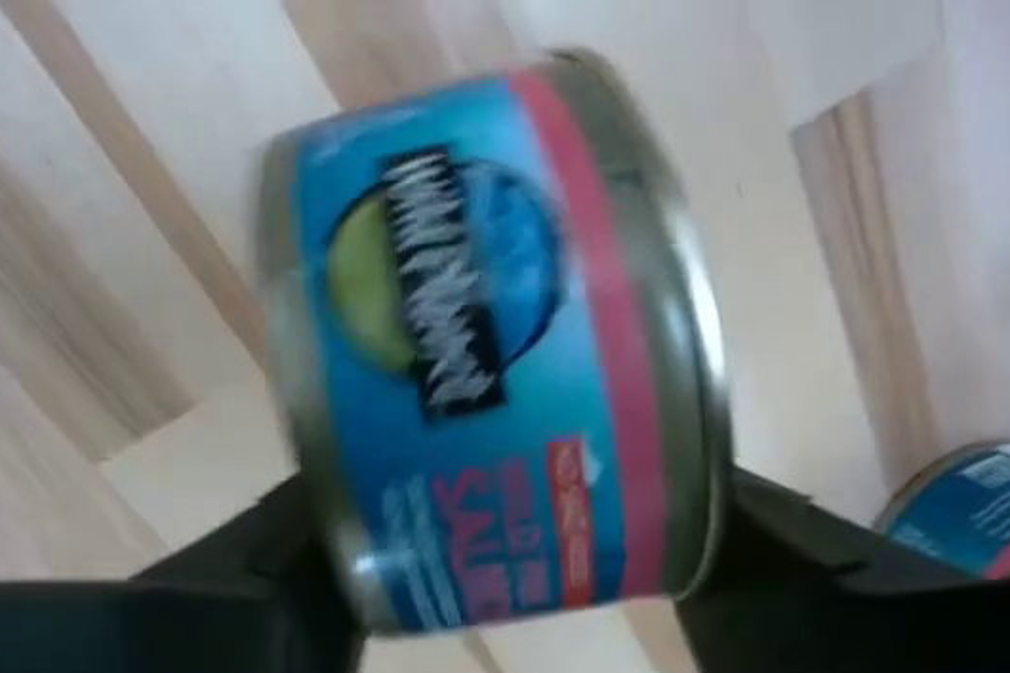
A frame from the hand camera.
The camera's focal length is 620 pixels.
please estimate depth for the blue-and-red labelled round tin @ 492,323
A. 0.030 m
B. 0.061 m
B
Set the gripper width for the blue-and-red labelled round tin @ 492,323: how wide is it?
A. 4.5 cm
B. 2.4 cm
A
